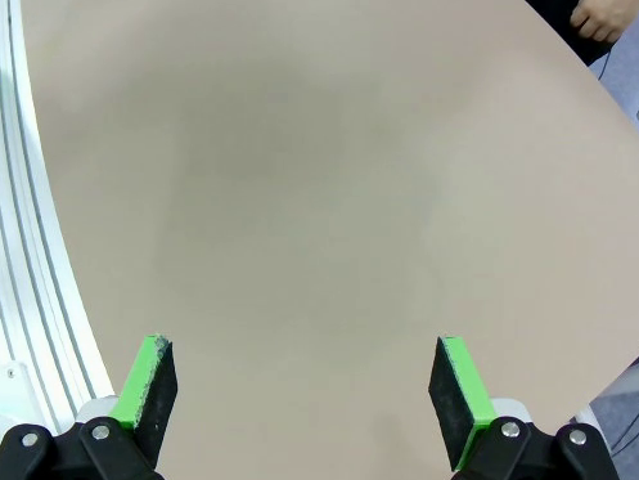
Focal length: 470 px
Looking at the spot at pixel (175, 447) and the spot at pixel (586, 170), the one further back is the spot at pixel (586, 170).
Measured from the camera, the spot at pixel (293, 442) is 12.9 in away.
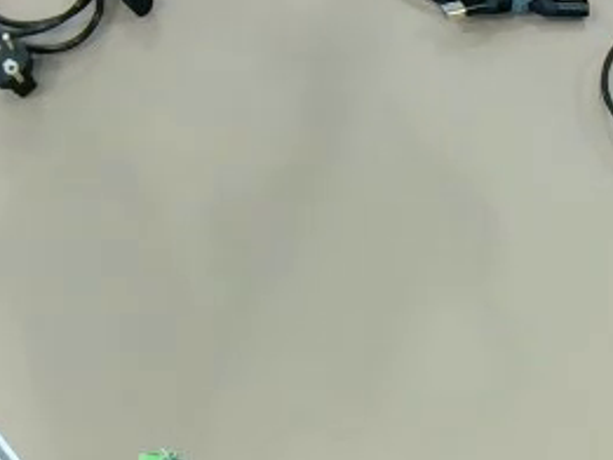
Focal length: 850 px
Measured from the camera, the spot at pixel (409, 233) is 18.9 in away.
